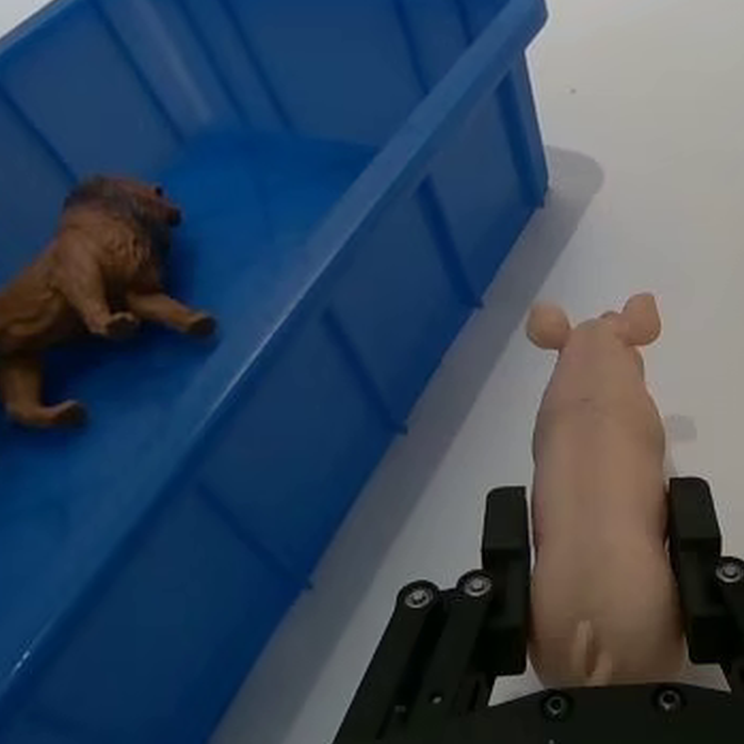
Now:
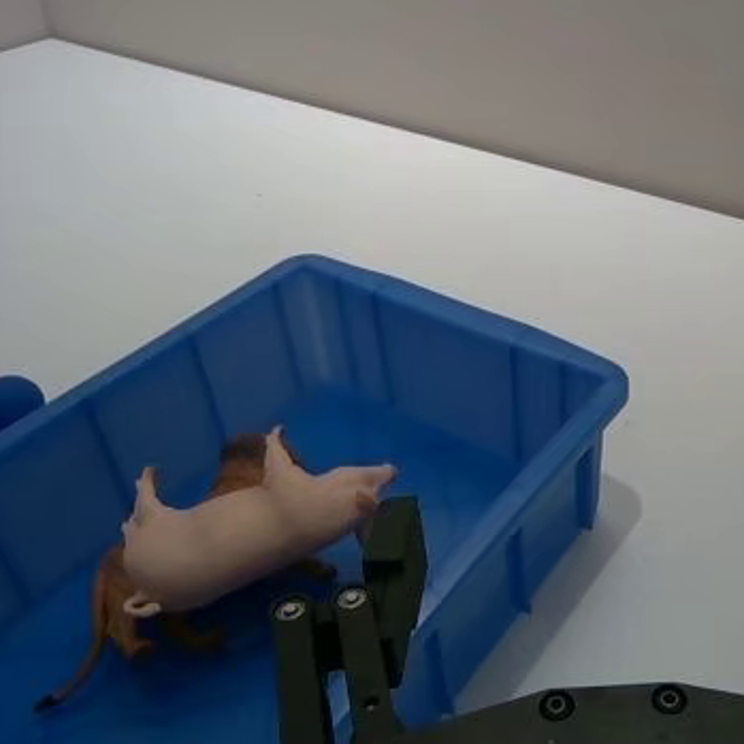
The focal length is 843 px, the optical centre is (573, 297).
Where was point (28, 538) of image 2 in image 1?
out of view
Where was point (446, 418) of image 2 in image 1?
[352, 126]
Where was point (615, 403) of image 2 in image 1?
[531, 19]
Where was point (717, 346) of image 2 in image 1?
out of view
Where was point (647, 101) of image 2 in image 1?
out of view
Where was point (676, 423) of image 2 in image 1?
[634, 80]
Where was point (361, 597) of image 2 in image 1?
on the gripper
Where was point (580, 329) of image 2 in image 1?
hidden
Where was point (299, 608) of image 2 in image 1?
on the gripper
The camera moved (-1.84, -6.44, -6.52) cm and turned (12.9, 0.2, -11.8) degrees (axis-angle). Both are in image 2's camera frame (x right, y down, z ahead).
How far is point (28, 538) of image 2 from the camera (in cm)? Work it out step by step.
In image 1: out of view, so can't triangulate
Depth: about 30.5 cm
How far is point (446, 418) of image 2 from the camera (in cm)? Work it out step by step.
In image 1: (352, 126)
Lens distortion: small
Without the rotation = (352, 126) rotated by (-12.9, -0.2, 11.8) degrees = (374, 276)
Shift in y = 276 - 418 = -142 px
Pixels from centre = 276 - 297 = -21 px
Depth = (focal length * move down - pixels from centre * move ahead) / shift = (843 * (-6.44) - (-21) * (-6.52)) / (-142) = (-5428.92 - 136.92) / (-142) = -5565.84 / (-142) = 39.2 cm
